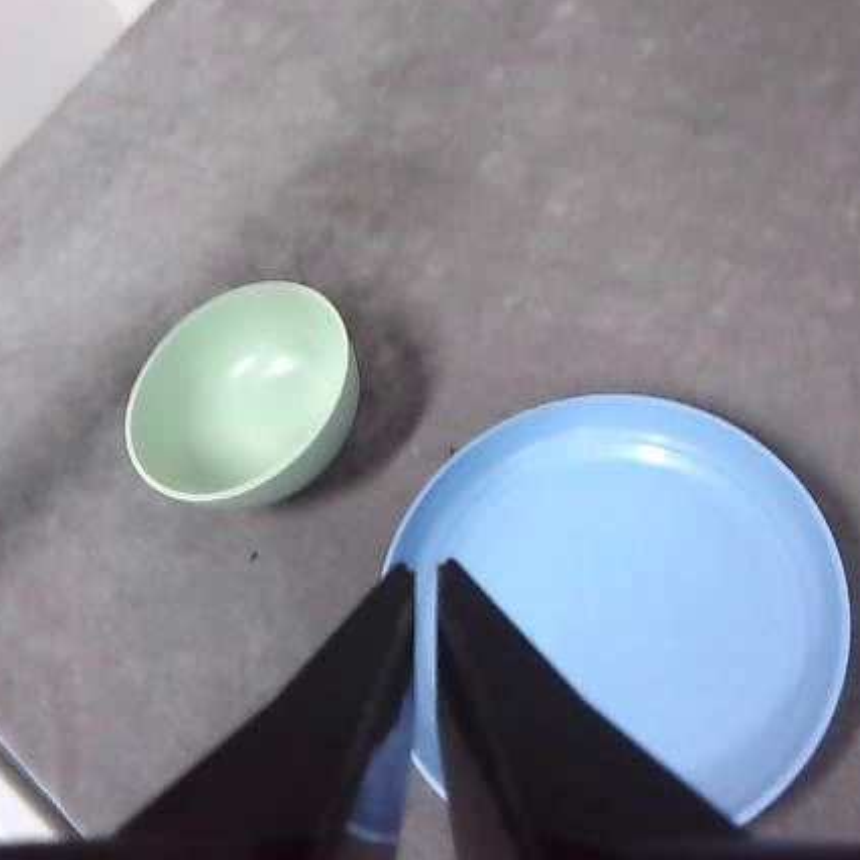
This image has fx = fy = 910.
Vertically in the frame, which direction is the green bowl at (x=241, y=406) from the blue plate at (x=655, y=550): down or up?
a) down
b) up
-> b)
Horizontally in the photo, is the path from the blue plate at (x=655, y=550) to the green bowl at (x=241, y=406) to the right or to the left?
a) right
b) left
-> b)
